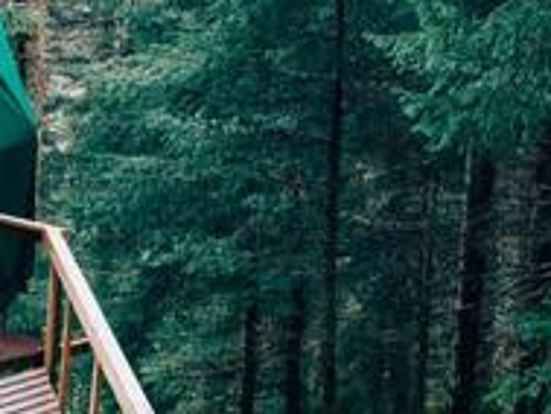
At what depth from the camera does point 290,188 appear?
14.6 m

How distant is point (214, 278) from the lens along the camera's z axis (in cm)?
1533

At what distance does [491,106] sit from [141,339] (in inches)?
401

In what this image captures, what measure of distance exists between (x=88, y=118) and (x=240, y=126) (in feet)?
12.7

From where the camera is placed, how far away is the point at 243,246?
591 inches

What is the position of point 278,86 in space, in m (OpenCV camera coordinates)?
(0.02, -1.32, 14.36)

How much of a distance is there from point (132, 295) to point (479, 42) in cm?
974

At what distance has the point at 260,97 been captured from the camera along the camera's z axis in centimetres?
1446

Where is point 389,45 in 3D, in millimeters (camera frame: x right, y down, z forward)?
(1001, -1450, 11968)

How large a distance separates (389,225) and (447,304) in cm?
217

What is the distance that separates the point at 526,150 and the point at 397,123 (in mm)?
3242

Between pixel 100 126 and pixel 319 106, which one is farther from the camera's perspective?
pixel 100 126

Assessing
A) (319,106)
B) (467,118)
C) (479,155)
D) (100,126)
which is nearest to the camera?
(467,118)

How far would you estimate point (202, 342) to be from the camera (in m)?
17.6

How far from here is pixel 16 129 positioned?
11485 mm

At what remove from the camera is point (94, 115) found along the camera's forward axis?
17.3 meters

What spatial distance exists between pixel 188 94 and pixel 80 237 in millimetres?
3994

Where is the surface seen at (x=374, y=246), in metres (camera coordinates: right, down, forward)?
(1.13, 0.46, 15.38)

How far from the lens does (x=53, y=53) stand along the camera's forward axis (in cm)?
2574

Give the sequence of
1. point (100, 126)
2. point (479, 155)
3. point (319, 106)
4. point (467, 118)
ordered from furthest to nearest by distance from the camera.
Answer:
point (100, 126)
point (319, 106)
point (479, 155)
point (467, 118)

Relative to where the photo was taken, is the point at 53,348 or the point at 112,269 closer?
the point at 53,348

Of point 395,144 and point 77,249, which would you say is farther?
point 77,249

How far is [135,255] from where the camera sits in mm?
16957
